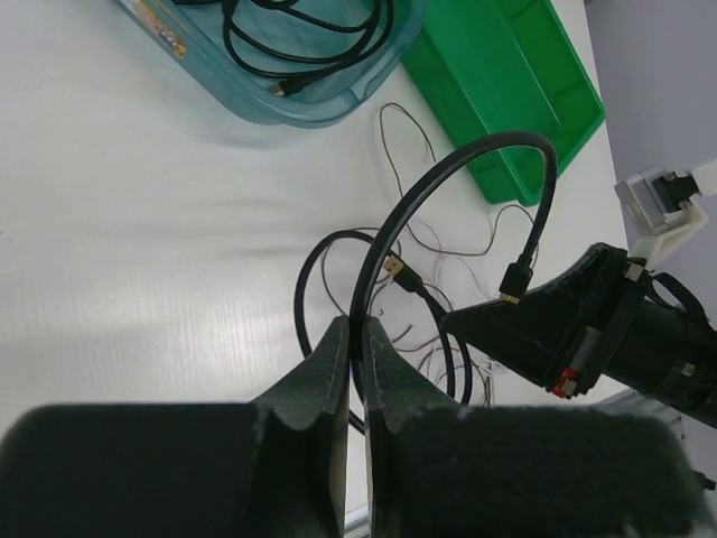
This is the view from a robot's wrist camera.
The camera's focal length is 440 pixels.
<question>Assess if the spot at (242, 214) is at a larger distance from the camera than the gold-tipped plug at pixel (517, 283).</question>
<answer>Yes</answer>
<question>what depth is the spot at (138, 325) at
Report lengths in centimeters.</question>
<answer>32.7 cm</answer>
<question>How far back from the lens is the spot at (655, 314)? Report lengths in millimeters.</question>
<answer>267 mm</answer>
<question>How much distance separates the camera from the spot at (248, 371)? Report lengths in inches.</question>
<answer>14.4 in</answer>
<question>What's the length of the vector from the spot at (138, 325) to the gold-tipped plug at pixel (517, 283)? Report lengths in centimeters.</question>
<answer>27.0 cm</answer>
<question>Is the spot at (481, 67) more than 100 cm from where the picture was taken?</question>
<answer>No</answer>
